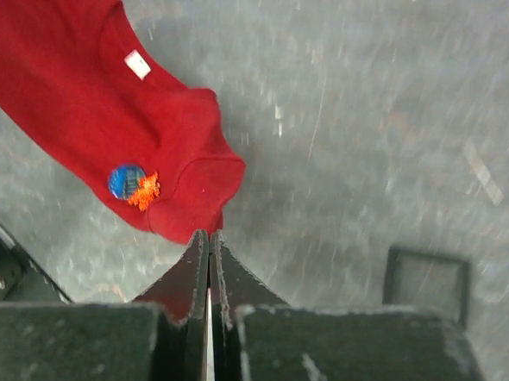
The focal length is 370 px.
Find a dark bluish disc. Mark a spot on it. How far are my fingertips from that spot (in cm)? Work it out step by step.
Where the fingertips would meet: at (209, 236), depth ≈ 15.0 cm
Dark bluish disc: at (128, 173), depth ≈ 44.2 cm
Ahead = object depth - fingertip depth = 44.2 - 15.0 = 29.2 cm
Right of the fingertips ≈ -10.0 cm
Down from the fingertips ≈ -4.1 cm
Total distance = √(ahead² + right² + down²) = √(29.2² + (-10.0)² + (-4.1)²) = 31.1 cm
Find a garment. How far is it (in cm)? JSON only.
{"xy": [44, 41], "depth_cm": 39.2}
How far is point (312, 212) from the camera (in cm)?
42.0
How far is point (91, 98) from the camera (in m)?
0.42
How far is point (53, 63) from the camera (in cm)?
39.6
